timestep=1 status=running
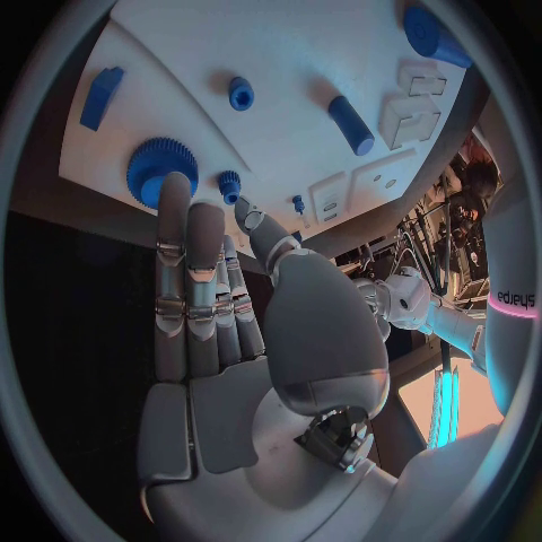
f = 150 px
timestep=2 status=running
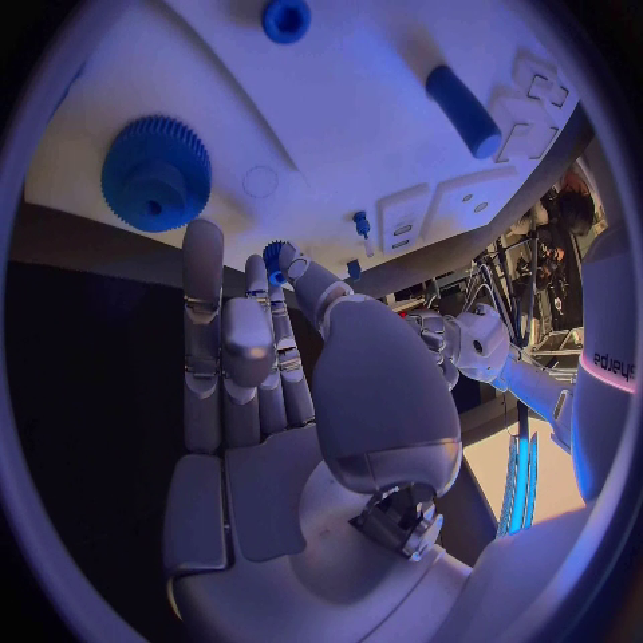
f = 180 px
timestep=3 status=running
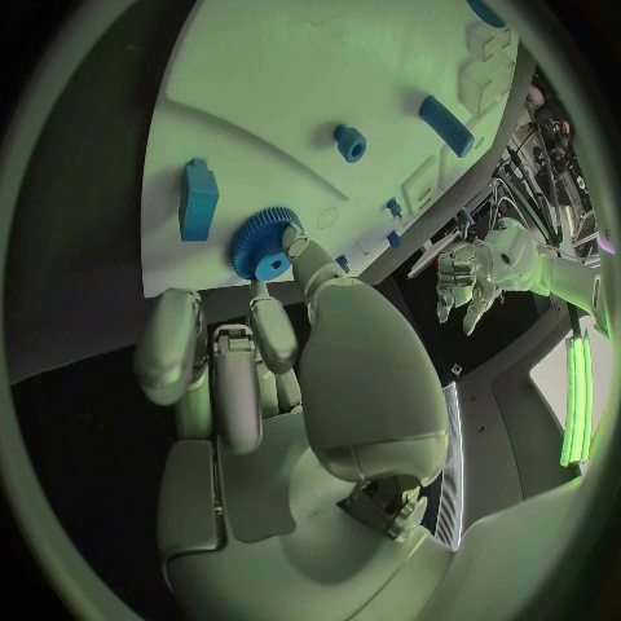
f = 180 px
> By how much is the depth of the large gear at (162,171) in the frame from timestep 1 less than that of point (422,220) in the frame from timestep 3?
9.1 in
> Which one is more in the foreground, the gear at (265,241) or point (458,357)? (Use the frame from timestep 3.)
the gear at (265,241)
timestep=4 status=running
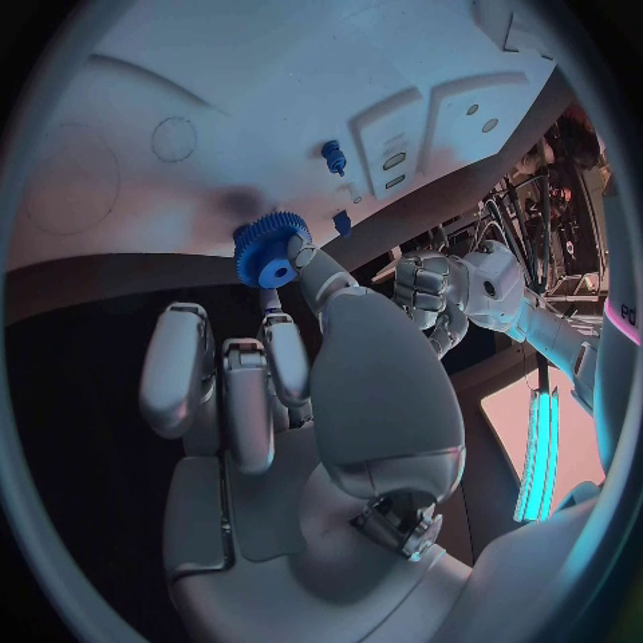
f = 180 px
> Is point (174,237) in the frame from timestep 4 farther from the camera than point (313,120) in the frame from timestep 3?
yes
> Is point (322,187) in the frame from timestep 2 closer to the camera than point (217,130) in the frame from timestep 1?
no
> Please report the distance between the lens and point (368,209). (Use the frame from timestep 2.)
6.1 in
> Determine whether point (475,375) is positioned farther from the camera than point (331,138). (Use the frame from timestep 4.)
yes
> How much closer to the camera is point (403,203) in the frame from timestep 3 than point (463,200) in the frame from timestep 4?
4.7 in
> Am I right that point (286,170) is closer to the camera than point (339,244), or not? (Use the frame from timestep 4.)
yes
